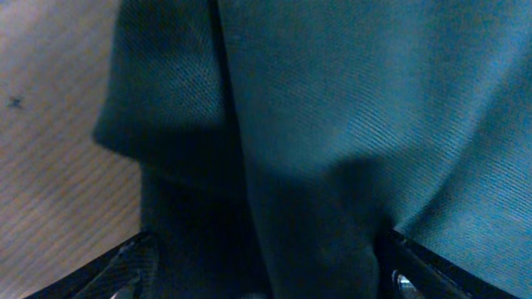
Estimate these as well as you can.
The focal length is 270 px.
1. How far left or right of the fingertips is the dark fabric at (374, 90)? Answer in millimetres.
right: 39 millimetres
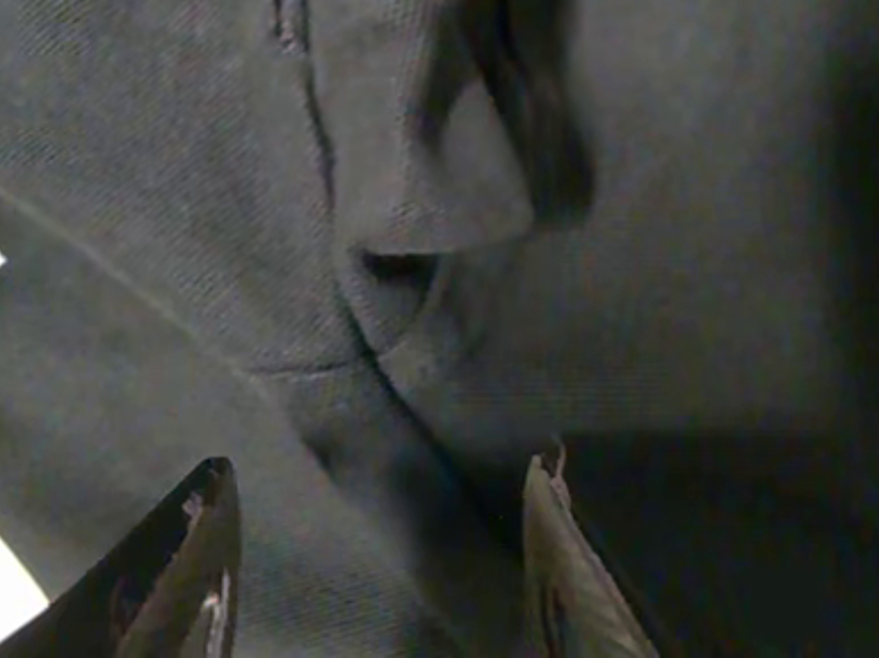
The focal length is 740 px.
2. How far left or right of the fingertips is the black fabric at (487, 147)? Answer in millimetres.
right: 15 millimetres
